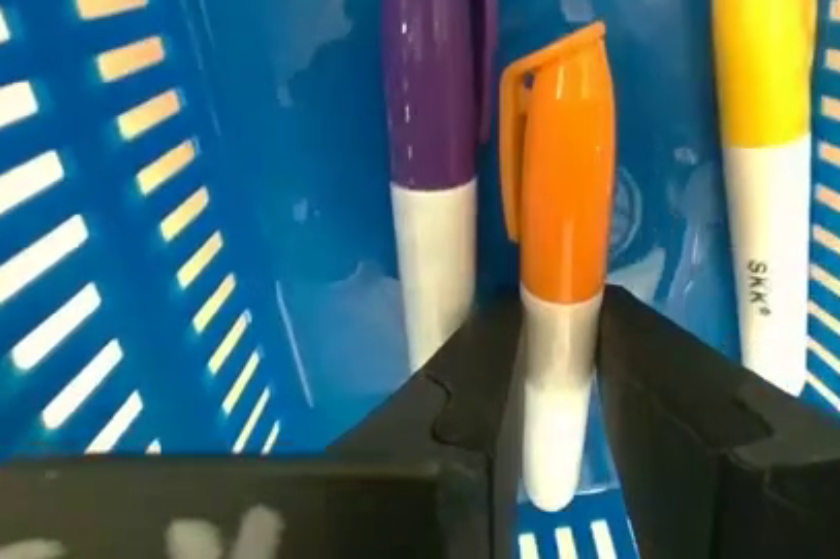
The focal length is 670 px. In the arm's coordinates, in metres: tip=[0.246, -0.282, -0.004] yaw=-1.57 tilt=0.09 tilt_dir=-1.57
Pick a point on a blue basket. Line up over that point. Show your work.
Blue basket: at (77, 128)
Where the gripper would land: (557, 307)
Offset right in the image ≈ -0.057 m
Offset up in the image ≈ 0.037 m
Image right, in the arm's axes = (cos(yaw), sin(yaw)) = (cos(-1.57), sin(-1.57)) = (0.001, -1.000)
Image up, in the arm's axes = (-sin(yaw), cos(yaw)) = (1.000, 0.001)
Move = offset right * image right + offset up * image up = -0.057 * (0.001, -1.000) + 0.037 * (1.000, 0.001) = (0.037, 0.057) m
New position = tip + move = (0.246, -0.282) + (0.037, 0.057) = (0.283, -0.225) m
Distance to move = sqrt(0.037^2 + 0.057^2) = 0.068 m
Lined up before moving (within 0.02 m)? 0.068 >= 0.02, so no
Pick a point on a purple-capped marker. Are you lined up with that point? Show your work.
Purple-capped marker: at (432, 128)
Where the gripper would land: (557, 307)
Offset right in the image ≈ -0.020 m
Offset up in the image ≈ 0.032 m
Image right, in the arm's axes = (cos(yaw), sin(yaw)) = (cos(-1.57), sin(-1.57)) = (0.001, -1.000)
Image up, in the arm's axes = (-sin(yaw), cos(yaw)) = (1.000, 0.001)
Move = offset right * image right + offset up * image up = -0.020 * (0.001, -1.000) + 0.032 * (1.000, 0.001) = (0.032, 0.020) m
New position = tip + move = (0.246, -0.282) + (0.032, 0.020) = (0.278, -0.262) m
Distance to move = sqrt(0.032^2 + 0.020^2) = 0.038 m
Lined up (within 0.02 m)? 0.038 >= 0.02, so no
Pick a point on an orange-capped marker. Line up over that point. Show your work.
Orange-capped marker: at (558, 211)
Where the gripper would land: (557, 307)
Offset right in the image ≈ -0.004 m
Offset up in the image ≈ 0.022 m
Image right, in the arm's axes = (cos(yaw), sin(yaw)) = (cos(-1.57), sin(-1.57)) = (0.001, -1.000)
Image up, in the arm's axes = (-sin(yaw), cos(yaw)) = (1.000, 0.001)
Move = offset right * image right + offset up * image up = -0.004 * (0.001, -1.000) + 0.022 * (1.000, 0.001) = (0.022, 0.004) m
New position = tip + move = (0.246, -0.282) + (0.022, 0.004) = (0.268, -0.278) m
Distance to move = sqrt(0.022^2 + 0.004^2) = 0.022 m
Lined up before moving (within 0.02 m)? 0.022 >= 0.02, so no
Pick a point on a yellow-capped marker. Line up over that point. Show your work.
Yellow-capped marker: at (762, 87)
Where the gripper would land: (557, 307)
Offset right in the image ≈ 0.026 m
Offset up in the image ≈ 0.037 m
Image right, in the arm's axes = (cos(yaw), sin(yaw)) = (cos(-1.57), sin(-1.57)) = (0.001, -1.000)
Image up, in the arm's axes = (-sin(yaw), cos(yaw)) = (1.000, 0.001)
Move = offset right * image right + offset up * image up = 0.026 * (0.001, -1.000) + 0.037 * (1.000, 0.001) = (0.037, -0.026) m
New position = tip + move = (0.246, -0.282) + (0.037, -0.026) = (0.283, -0.308) m
Distance to move = sqrt(0.037^2 + (-0.026)^2) = 0.045 m
Lined up before moving (within 0.02 m)? 0.045 >= 0.02, so no
